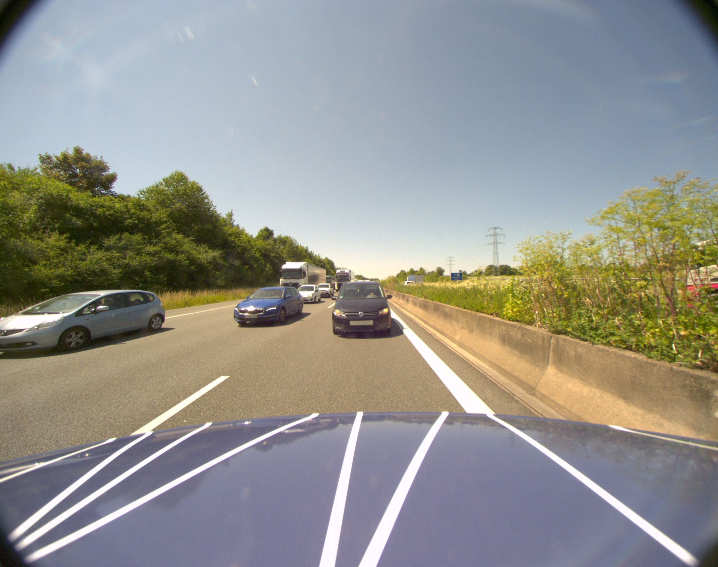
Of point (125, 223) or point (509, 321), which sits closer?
point (509, 321)

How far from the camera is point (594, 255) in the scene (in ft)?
9.35

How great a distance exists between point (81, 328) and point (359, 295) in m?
8.05

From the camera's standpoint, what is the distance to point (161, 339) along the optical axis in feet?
26.6

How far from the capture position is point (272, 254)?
52737 millimetres

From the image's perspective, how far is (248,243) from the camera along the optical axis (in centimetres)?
4441

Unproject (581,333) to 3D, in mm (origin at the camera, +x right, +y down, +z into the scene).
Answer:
(2632, 559, 3006)

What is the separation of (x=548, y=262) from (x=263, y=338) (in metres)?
7.44

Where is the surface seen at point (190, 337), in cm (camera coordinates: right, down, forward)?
(-560, 169, 828)

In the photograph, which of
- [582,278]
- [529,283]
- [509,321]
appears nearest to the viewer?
[582,278]

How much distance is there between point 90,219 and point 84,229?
0.92m

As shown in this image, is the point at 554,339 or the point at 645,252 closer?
the point at 645,252

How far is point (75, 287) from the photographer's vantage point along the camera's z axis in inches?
595

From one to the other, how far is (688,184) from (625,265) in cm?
95

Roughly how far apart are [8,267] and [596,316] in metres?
22.2

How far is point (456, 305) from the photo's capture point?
24.4 ft

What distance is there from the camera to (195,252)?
24890 mm

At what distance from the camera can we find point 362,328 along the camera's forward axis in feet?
22.5

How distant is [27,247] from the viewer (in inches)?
477

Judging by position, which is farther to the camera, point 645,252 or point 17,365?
point 17,365

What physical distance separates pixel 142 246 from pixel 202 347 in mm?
18973

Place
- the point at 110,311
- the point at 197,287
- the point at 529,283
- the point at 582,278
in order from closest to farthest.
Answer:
1. the point at 582,278
2. the point at 529,283
3. the point at 110,311
4. the point at 197,287

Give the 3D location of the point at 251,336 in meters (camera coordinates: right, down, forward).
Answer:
(-3.53, 1.64, 8.20)
